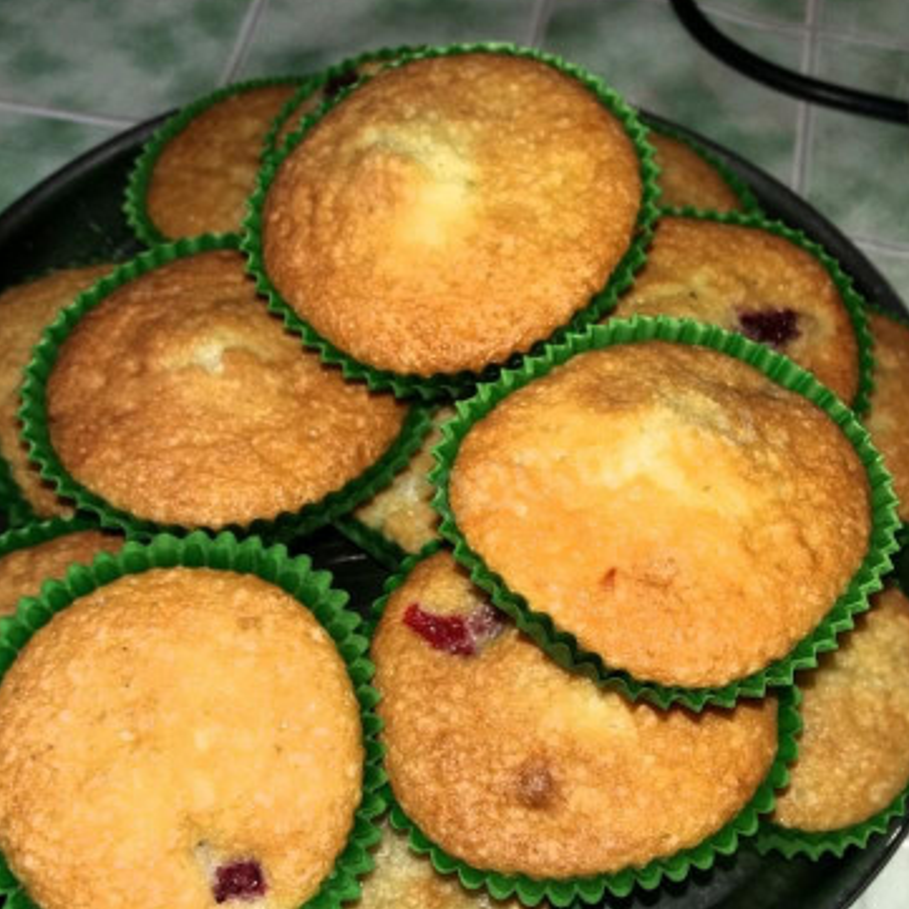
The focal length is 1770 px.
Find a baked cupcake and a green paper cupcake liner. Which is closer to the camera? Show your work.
Baked cupcake: pixel (666, 502), depth ≈ 27.1 cm
Green paper cupcake liner: pixel (779, 376), depth ≈ 30.2 cm
Comparison: 27.1 < 30.2
Closer to the camera: baked cupcake
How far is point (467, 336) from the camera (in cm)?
29.3
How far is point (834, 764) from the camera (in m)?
0.297
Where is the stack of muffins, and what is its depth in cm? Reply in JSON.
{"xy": [507, 507], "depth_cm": 27.4}
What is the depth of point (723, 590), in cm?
26.9
